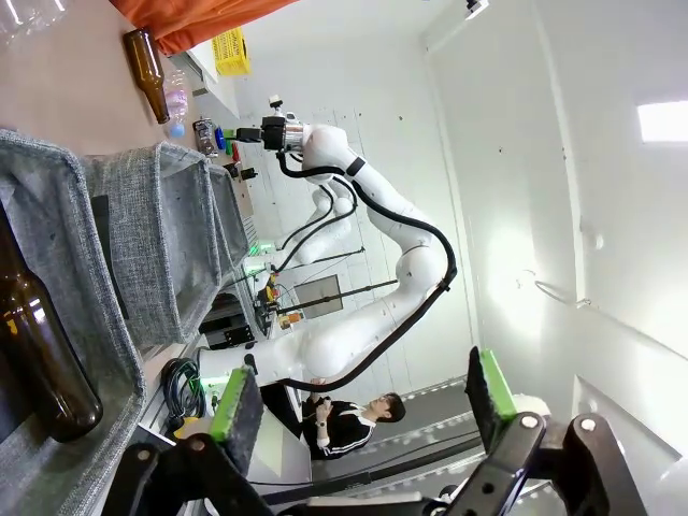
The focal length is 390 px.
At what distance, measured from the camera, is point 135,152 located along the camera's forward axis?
0.334 meters

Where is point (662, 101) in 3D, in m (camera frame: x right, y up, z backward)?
(1.395, 0.718, -1.180)

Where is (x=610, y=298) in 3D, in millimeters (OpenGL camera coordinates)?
(1528, -193, -1880)

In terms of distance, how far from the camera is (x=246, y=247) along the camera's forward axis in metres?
0.962

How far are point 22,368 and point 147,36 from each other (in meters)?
0.594

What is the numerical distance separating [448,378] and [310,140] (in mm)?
3748

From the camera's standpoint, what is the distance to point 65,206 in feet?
0.840

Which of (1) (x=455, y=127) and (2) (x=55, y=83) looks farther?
(1) (x=455, y=127)

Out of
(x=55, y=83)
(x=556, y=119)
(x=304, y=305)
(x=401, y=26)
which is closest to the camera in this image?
(x=55, y=83)

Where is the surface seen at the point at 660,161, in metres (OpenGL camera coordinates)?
(1.434, 0.469, -1.306)

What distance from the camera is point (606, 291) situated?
1894 millimetres

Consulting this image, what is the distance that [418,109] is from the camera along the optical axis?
343.3 cm

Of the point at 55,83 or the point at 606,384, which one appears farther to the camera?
the point at 606,384

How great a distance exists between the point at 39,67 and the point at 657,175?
6.813 feet

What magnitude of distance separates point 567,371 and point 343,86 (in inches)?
119.28

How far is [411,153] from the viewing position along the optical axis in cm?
351.2

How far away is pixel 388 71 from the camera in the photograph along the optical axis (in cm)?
332.2

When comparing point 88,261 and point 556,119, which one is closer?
point 88,261

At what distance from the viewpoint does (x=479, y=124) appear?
2805mm

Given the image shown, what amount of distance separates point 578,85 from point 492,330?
2437 millimetres

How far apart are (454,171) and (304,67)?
5.553 ft

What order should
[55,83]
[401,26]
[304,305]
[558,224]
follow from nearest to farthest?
[55,83], [558,224], [304,305], [401,26]

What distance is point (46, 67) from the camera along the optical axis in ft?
0.958
